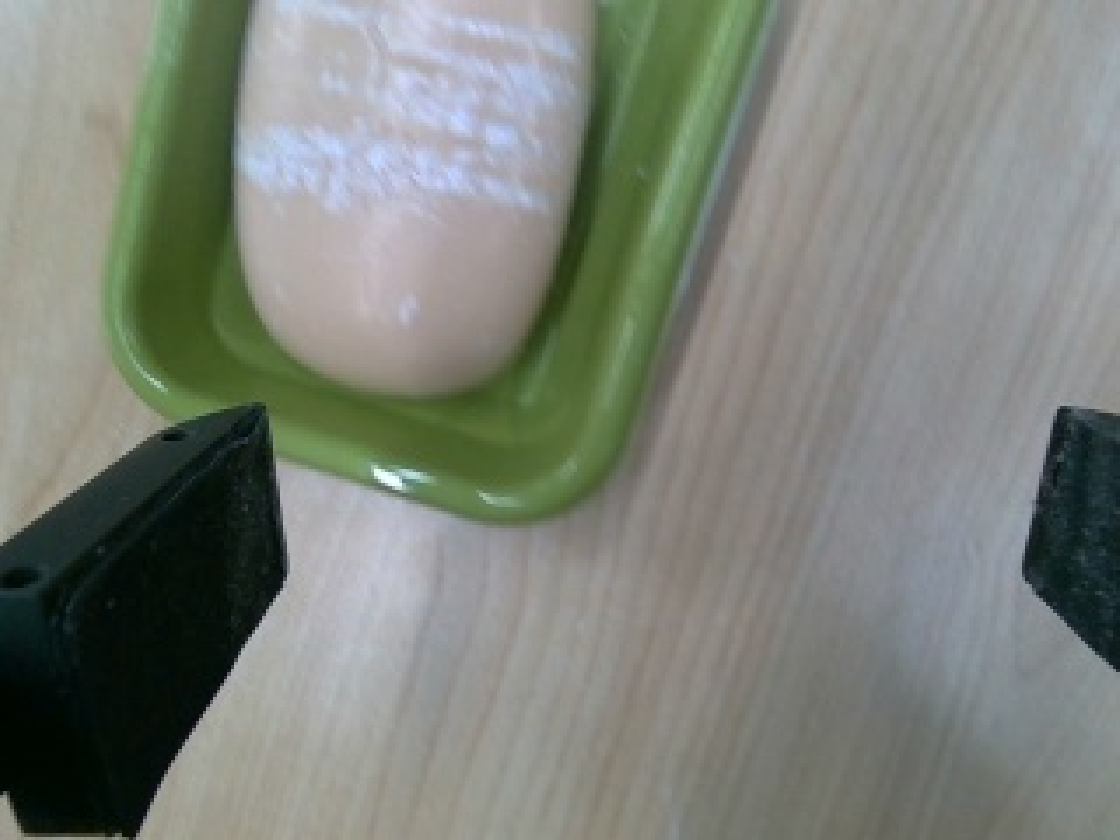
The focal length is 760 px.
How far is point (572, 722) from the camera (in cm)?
17.0
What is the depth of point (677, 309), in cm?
15.5
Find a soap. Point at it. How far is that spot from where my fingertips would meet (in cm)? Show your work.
Where the fingertips would meet: pixel (643, 463), depth ≈ 11.2 cm
Soap: pixel (404, 194), depth ≈ 12.6 cm
Ahead = object depth − fingertip depth = 12.6 − 11.2 = 1.4 cm
Right of the fingertips ≈ -3.8 cm
Down from the fingertips ≈ -4.4 cm
Straight-line distance = √(ahead² + right² + down²) = √(1.4² + (-3.8)² + (-4.4)²) = 6.0 cm
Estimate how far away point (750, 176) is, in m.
0.150
